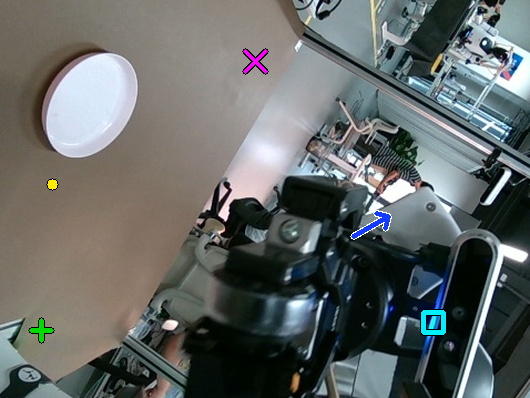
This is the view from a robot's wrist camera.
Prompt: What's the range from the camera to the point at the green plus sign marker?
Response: 0.963 m

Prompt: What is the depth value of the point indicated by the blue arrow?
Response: 0.308 m

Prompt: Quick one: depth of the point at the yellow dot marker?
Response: 0.762 m

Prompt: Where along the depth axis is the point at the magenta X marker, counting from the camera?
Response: 1.176 m

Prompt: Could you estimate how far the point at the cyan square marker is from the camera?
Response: 0.239 m

